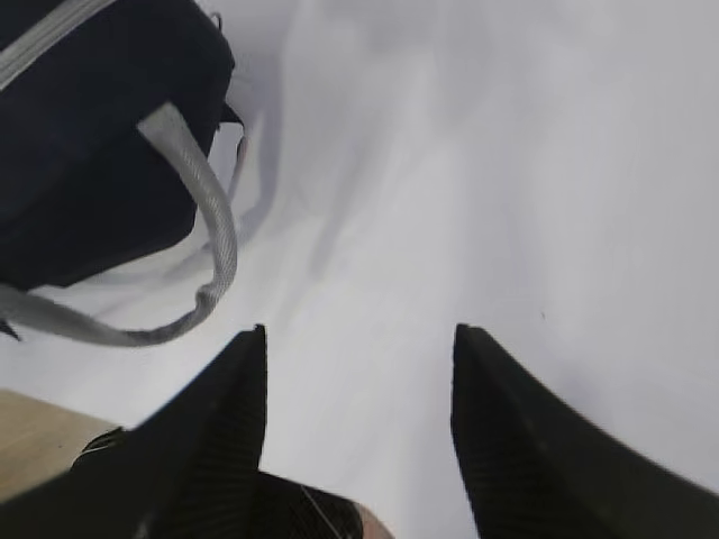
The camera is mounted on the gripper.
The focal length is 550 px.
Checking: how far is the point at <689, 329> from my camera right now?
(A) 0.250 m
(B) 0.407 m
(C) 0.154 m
B
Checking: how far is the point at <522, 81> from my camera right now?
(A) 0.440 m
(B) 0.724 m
A
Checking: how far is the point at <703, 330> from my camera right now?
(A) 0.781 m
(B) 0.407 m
B
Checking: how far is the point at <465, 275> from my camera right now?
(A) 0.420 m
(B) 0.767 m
A
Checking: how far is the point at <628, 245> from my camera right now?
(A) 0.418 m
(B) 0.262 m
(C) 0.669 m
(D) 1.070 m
A
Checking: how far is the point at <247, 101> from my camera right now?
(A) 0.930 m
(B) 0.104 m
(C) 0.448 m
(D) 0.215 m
C
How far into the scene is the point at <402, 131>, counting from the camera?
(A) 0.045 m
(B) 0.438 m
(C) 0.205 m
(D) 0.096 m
B
